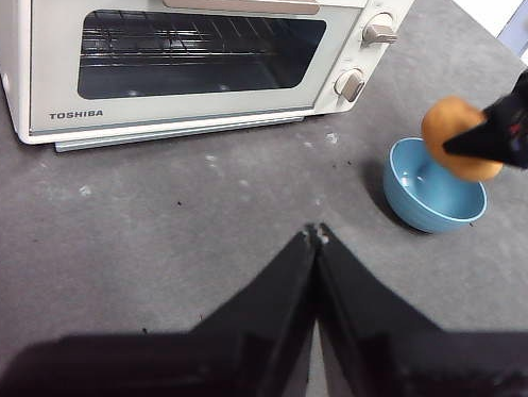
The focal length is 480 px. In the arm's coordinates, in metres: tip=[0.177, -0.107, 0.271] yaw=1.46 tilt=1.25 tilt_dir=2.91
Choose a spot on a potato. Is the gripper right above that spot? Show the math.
Potato: pixel (443, 120)
Where the gripper would land: below the image
Error right in the image ~ 0.188 m
Error up in the image ~ 0.311 m
Image right, in the arm's axes = (cos(yaw), sin(yaw)) = (cos(1.46), sin(1.46)) = (0.111, 0.994)
Image up, in the arm's axes = (-sin(yaw), cos(yaw)) = (-0.994, 0.111)
Move = error right * image right + error up * image up = 0.188 * (0.111, 0.994) + 0.311 * (-0.994, 0.111) = (-0.288, 0.221) m
New position = tip + move = (0.177, -0.107) + (-0.288, 0.221) = (-0.111, 0.114) m
Distance to move = sqrt((-0.288)**2 + 0.221**2) = 0.363 m
Lined up (within 0.02 m)? 0.363 >= 0.02, so no
